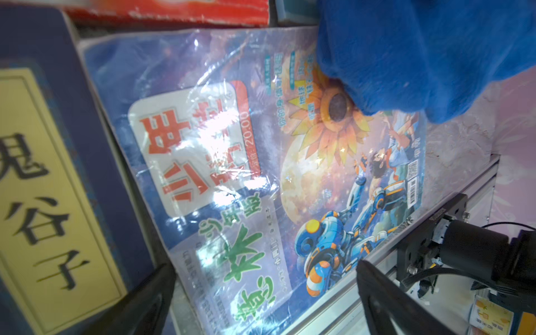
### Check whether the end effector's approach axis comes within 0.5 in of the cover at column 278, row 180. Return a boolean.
False

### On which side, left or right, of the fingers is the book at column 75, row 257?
Left

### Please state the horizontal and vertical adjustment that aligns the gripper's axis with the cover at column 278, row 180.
0.8 cm to the right, 2.4 cm up

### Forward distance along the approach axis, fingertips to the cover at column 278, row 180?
4.2 cm

